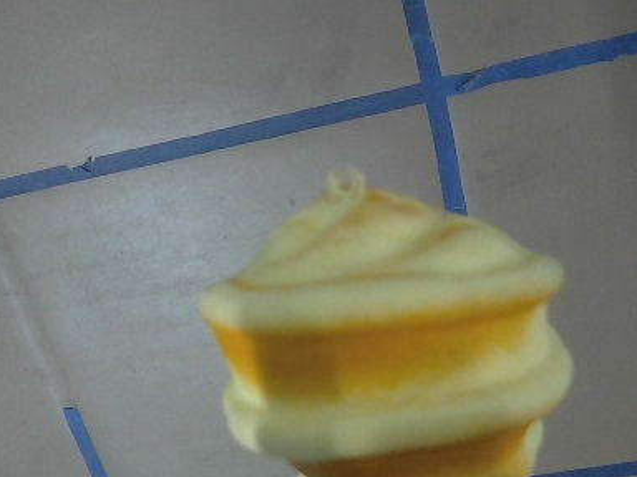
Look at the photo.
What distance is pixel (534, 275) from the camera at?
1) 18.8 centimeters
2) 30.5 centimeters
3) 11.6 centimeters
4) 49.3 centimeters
3)

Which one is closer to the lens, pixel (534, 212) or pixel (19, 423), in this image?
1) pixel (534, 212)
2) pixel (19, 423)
1)

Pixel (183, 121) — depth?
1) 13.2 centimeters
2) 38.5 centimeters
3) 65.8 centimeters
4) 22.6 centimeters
2)

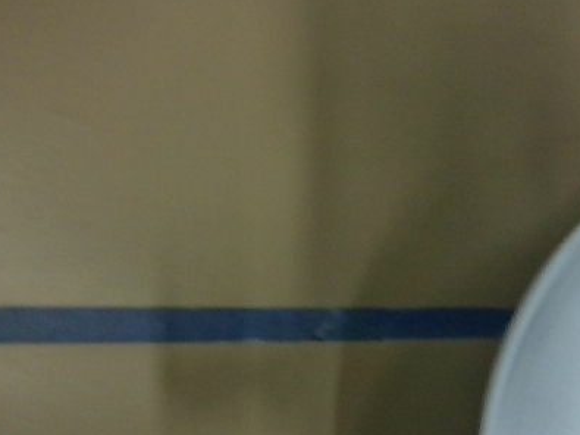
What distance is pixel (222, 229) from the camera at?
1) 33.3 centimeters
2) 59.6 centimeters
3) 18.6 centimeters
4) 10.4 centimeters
3)

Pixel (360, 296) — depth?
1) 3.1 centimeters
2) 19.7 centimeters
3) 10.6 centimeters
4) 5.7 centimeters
2)

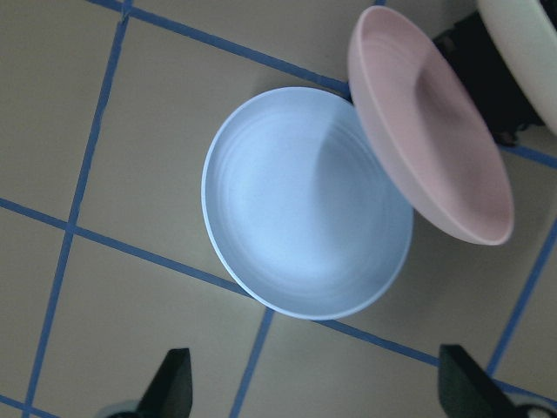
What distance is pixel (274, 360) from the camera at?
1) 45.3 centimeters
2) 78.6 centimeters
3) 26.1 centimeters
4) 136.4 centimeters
1)

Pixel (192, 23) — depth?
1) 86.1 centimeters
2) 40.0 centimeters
2)

